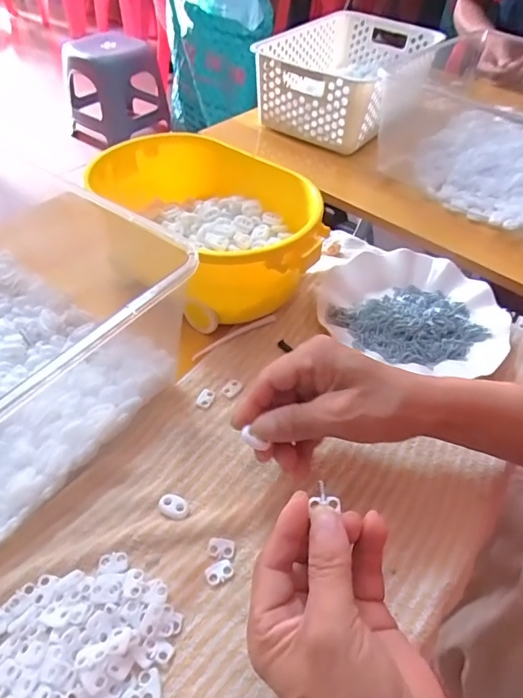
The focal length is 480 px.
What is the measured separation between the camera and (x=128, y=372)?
1.280ft

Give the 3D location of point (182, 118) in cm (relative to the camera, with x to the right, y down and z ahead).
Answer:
(-23.5, -68.6, 141.6)

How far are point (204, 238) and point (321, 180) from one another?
0.32 m

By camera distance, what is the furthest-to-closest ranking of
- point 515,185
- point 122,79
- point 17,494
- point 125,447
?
point 122,79, point 515,185, point 125,447, point 17,494

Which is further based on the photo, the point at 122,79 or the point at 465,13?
the point at 122,79

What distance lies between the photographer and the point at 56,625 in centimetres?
28.9

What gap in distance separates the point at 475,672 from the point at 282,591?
0.24 meters

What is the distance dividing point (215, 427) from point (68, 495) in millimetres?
121

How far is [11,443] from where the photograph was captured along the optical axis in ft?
1.15

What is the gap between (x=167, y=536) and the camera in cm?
33.0

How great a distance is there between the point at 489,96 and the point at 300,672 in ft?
3.62

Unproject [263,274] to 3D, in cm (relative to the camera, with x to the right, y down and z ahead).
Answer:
(0.2, -6.4, 41.1)

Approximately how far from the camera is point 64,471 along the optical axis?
33.8cm

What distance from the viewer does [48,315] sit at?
0.43m

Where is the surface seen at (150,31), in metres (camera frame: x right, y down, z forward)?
(-0.528, -1.517, 2.277)

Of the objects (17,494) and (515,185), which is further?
(515,185)

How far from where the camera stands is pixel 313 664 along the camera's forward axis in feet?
0.71

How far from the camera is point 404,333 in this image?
1.514 feet

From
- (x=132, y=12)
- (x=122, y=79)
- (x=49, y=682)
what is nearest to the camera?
(x=49, y=682)

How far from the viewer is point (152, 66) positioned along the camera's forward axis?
1.62 meters

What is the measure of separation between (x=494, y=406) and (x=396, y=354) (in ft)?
0.45

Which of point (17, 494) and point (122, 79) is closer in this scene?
point (17, 494)
